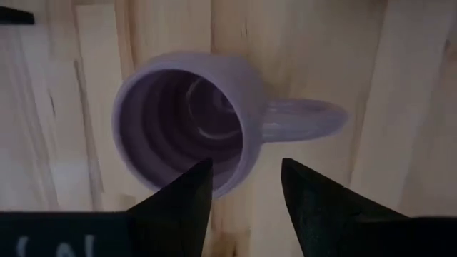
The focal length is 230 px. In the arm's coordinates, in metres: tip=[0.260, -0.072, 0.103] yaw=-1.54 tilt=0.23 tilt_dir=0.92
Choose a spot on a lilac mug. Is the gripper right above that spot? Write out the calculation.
Lilac mug: pixel (196, 113)
Where the gripper would land: (254, 156)
Error right in the image: about -0.060 m
Error up in the image: about 0.013 m
Image right, in the arm's axes = (cos(yaw), sin(yaw)) = (cos(-1.54), sin(-1.54)) = (0.031, -1.000)
Image up, in the arm's axes = (-sin(yaw), cos(yaw)) = (1.000, 0.031)
Move = error right * image right + error up * image up = -0.060 * (0.031, -1.000) + 0.013 * (1.000, 0.031) = (0.011, 0.060) m
New position = tip + move = (0.260, -0.072) + (0.011, 0.060) = (0.271, -0.012) m
Distance to move = sqrt(0.011^2 + 0.060^2) = 0.061 m
Lined up (within 0.02 m)? 0.061 >= 0.02, so no
